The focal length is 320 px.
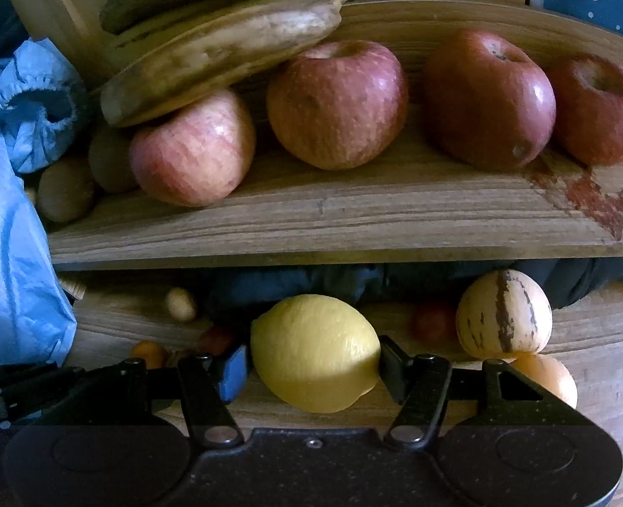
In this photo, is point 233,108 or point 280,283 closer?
point 233,108

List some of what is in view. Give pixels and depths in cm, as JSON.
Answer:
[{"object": "apples", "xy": [339, 101], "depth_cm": 11.2}, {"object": "lemon", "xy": [315, 352], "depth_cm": 11.2}, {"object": "striped pale fruit", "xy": [504, 311], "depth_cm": 11.6}]

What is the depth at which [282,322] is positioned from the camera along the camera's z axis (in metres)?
0.121

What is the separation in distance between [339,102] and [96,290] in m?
0.269

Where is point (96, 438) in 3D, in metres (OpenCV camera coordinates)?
(-0.044, 0.037, 0.045)

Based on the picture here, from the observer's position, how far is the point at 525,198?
12.0 cm

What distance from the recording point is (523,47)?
117 millimetres

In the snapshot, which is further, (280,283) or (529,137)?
(280,283)

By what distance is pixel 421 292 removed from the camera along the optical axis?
154 millimetres

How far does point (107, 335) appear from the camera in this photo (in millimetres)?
218

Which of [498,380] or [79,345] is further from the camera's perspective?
[79,345]

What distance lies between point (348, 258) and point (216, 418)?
90mm

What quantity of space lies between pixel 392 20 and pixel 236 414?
233 mm

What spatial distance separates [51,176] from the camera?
0.566 feet

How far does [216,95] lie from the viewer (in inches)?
5.03

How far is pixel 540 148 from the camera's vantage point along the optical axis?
0.107 m

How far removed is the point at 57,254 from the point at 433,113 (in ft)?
0.877

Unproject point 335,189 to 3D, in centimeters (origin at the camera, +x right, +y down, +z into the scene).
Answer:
(1.1, -3.0, 14.7)
